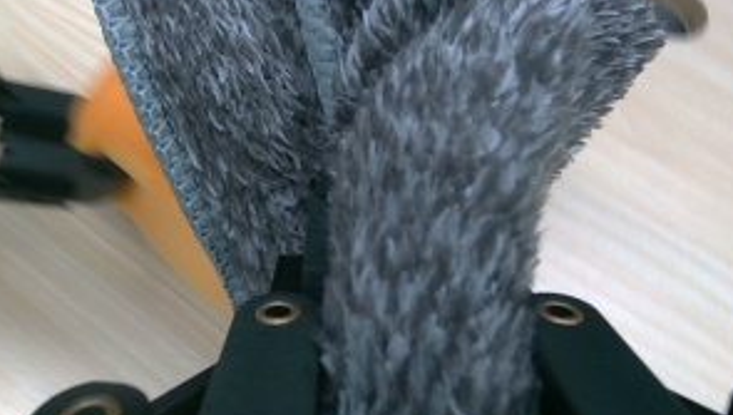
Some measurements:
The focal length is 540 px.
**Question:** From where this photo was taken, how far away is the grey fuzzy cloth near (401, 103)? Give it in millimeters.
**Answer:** 77mm

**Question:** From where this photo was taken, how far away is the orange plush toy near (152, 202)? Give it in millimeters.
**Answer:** 172mm

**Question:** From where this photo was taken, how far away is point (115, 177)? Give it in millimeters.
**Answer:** 168mm

